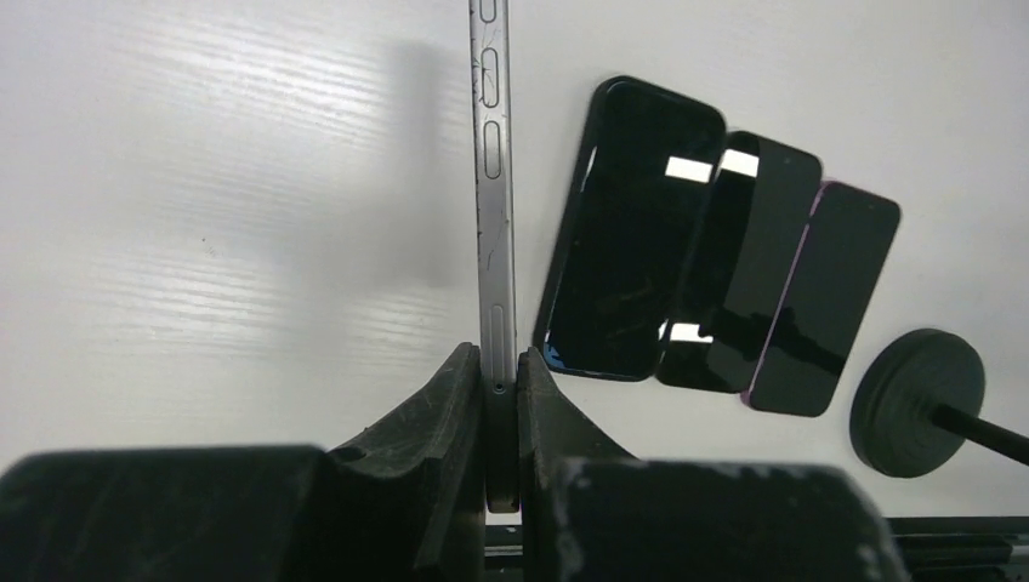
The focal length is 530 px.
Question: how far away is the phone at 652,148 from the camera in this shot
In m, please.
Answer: About 0.266 meters from the camera.

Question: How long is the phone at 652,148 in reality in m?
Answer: I'd say 0.152 meters.

